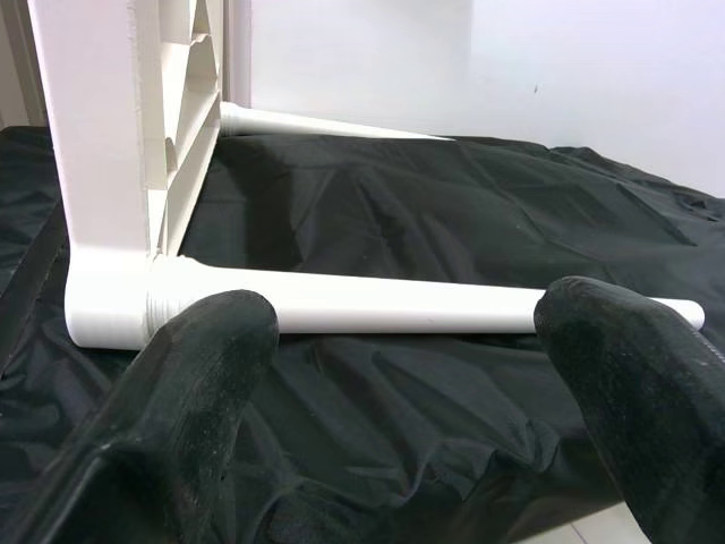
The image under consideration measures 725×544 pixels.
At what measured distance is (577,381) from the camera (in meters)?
0.085

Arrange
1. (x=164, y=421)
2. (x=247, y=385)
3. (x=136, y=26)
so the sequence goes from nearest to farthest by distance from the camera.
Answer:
(x=164, y=421) → (x=247, y=385) → (x=136, y=26)

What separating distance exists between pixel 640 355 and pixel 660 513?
0.022 m

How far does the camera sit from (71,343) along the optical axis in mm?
218

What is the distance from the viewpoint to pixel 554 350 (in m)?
0.094

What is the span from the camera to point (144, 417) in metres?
0.057

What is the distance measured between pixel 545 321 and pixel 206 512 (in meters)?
0.073

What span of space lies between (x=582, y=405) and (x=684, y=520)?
0.024m

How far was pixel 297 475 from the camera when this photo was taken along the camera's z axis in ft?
0.582

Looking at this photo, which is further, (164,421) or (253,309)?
(253,309)

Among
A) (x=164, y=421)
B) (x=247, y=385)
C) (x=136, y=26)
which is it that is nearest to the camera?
(x=164, y=421)

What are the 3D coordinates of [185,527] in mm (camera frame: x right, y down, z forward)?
(-26, 36, 64)

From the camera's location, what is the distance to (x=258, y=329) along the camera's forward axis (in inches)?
3.50

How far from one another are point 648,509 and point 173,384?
71 mm

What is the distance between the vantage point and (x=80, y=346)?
0.216 meters

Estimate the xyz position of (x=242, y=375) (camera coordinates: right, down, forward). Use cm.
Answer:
(-2.2, 1.9, 8.2)

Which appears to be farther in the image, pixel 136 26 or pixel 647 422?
pixel 136 26

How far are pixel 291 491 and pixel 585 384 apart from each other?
0.131 m

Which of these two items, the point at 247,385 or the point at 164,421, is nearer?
the point at 164,421

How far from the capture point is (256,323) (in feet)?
0.289

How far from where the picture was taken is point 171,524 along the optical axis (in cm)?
6.1

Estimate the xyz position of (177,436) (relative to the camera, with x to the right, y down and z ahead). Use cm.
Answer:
(-2.5, 2.1, 5.9)

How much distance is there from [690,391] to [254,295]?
75mm
